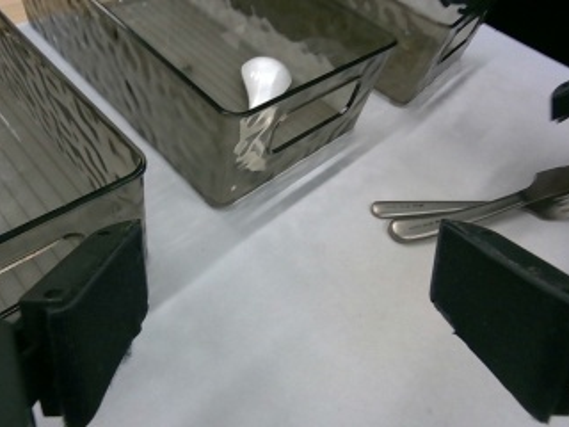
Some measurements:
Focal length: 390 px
How far off is the white spoon at 264,79 from whoever took this picture?
The depth of the white spoon at 264,79 is 29.9 cm.
depth of the spot at pixel 310,228
The spot at pixel 310,228 is at a depth of 25.0 cm.
Of the spot at pixel 374,157 and the spot at pixel 411,331, is the latter farther from the camera? (Y/N)
N
Estimate the true distance between the white spoon at 264,79 and the spot at pixel 566,289.
The vector from the white spoon at 264,79 to the spot at pixel 566,289 has a length of 26.6 cm.
Camera distance of the spot at pixel 416,296?
The distance from the camera to the spot at pixel 416,296 is 23.7 cm.
